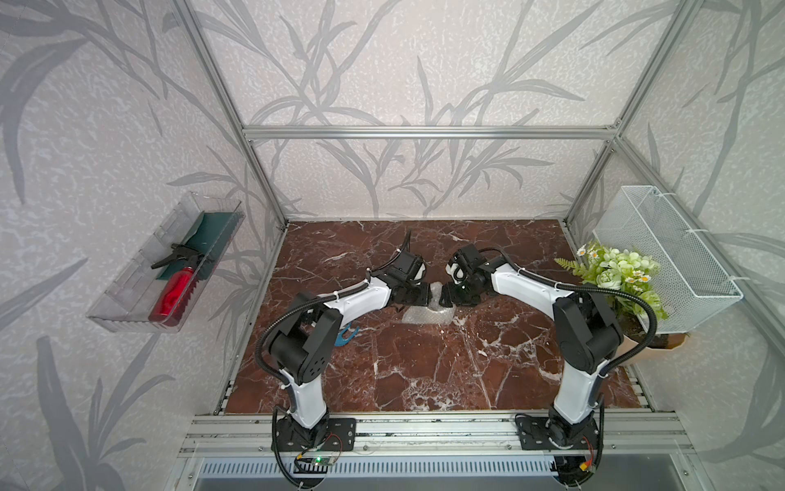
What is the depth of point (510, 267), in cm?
66.0
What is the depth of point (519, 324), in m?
0.951
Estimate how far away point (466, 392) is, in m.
0.817
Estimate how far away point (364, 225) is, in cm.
121.9
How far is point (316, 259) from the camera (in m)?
1.111
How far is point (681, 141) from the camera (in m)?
0.767
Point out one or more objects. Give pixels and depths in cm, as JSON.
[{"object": "green card in tray", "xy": [220, 228], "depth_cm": 70.0}, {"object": "aluminium base rail", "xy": [242, 434], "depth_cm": 76.5}, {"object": "white wire mesh basket", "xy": [691, 291], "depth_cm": 59.9}]
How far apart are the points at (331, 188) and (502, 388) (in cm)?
89.2
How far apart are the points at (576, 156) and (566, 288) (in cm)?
70.5
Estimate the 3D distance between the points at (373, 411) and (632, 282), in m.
0.695
